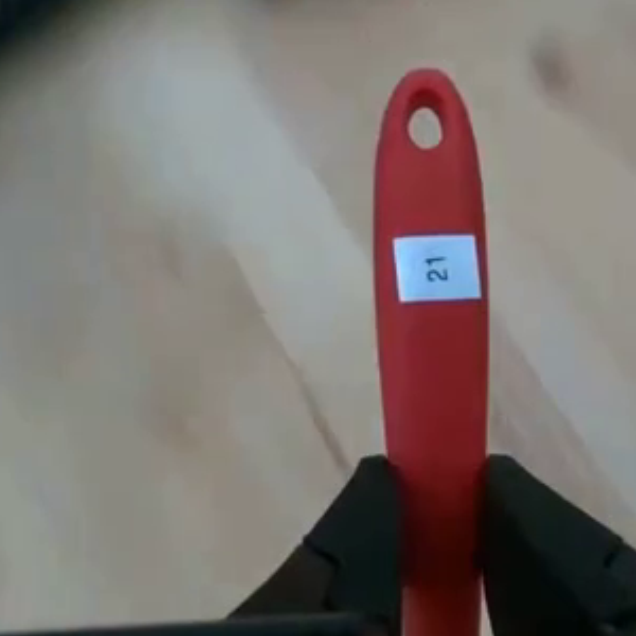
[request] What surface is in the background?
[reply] Light wood
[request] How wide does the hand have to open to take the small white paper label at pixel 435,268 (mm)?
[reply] 13 mm
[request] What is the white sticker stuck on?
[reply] A red handle
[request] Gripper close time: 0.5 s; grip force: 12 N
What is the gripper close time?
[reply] The gripper close time is 0.5 s.
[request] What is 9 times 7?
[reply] 9 times 7 is 63.
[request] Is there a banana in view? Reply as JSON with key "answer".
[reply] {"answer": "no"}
